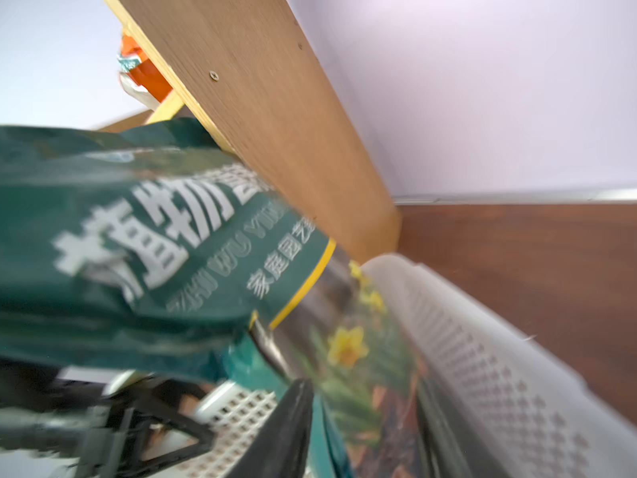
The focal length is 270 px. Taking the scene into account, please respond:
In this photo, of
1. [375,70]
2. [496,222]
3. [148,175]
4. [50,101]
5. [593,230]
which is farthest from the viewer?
[50,101]

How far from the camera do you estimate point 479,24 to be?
0.954 feet

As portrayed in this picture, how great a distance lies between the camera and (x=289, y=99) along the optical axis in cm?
33.0

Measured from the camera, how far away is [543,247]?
11.24 inches

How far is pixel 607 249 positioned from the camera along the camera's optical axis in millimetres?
240

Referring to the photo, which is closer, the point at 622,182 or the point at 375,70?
the point at 622,182

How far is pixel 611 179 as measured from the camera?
0.934 feet

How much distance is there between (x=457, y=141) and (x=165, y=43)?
1.286 feet

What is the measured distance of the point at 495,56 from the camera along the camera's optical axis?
30.0 centimetres

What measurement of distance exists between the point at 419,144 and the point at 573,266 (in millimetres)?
295

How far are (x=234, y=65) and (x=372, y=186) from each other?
10.41 inches

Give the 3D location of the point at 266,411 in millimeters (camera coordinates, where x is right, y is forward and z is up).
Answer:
(-53, 285, -167)

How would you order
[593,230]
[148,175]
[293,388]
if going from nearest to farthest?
[293,388] < [148,175] < [593,230]

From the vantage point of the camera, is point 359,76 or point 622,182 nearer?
point 622,182

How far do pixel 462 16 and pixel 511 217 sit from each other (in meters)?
0.241

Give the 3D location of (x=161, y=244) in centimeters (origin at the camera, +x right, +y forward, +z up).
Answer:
(-8.1, 14.9, -0.3)

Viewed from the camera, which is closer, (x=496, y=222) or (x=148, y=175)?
(x=148, y=175)

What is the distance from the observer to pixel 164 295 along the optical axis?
0.143 metres

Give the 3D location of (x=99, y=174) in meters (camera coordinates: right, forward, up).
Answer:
(-0.117, 0.157, 0.032)

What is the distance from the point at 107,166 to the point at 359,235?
287 millimetres

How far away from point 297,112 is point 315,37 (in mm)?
217

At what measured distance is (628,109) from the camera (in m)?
0.243

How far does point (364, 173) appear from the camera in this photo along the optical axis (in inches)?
17.28
